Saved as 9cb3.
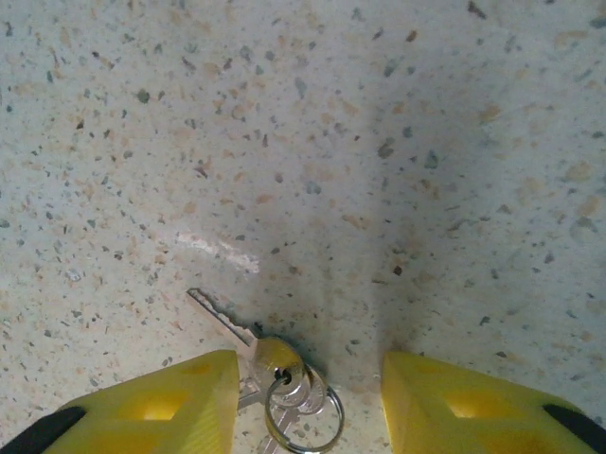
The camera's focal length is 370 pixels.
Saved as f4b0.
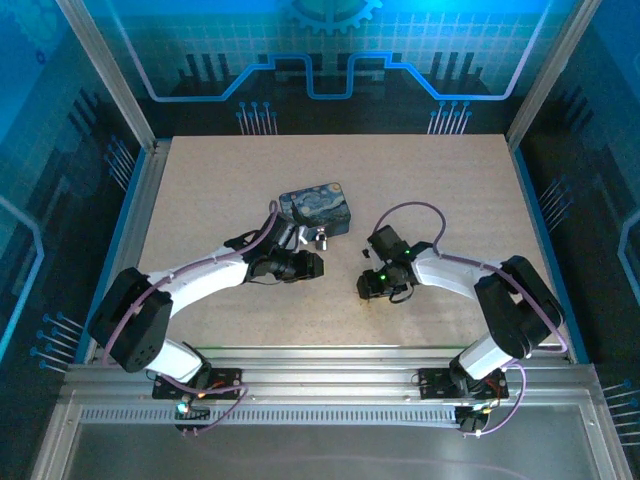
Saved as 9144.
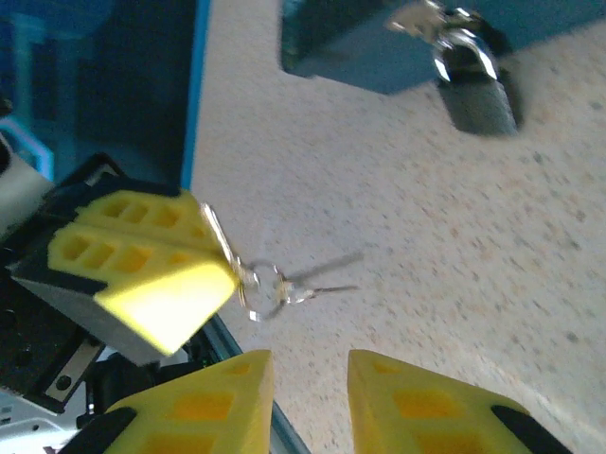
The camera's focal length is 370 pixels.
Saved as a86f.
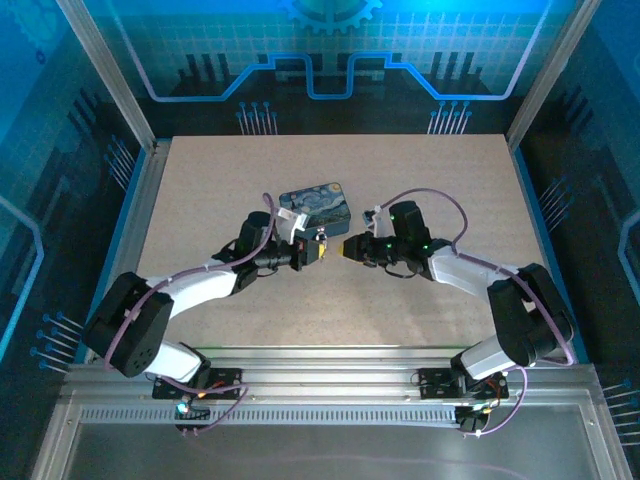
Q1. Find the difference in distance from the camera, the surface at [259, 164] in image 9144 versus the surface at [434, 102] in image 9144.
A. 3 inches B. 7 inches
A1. B. 7 inches

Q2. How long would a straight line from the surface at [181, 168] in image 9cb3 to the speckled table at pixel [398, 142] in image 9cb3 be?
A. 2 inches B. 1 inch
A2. A. 2 inches

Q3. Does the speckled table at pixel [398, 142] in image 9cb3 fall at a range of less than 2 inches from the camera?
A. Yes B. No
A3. B. No

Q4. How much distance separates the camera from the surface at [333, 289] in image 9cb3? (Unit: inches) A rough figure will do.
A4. 4 inches.

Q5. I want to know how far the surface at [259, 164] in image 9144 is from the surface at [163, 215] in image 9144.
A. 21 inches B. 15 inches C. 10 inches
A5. C. 10 inches

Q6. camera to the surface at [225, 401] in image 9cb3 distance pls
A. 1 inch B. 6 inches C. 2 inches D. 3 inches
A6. D. 3 inches

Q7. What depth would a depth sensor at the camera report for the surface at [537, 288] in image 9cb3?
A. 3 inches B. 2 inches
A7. A. 3 inches

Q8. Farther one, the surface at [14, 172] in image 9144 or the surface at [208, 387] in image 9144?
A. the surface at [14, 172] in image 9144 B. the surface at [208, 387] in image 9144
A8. A. the surface at [14, 172] in image 9144

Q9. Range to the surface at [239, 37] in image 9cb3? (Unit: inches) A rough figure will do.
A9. 3 inches.

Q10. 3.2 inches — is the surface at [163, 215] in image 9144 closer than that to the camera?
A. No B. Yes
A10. A. No

